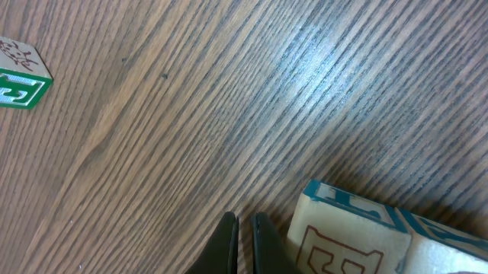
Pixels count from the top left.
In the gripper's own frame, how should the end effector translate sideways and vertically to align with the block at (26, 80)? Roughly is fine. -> Left 13 centimetres / up 4 centimetres
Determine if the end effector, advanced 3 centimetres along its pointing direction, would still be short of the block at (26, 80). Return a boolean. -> True
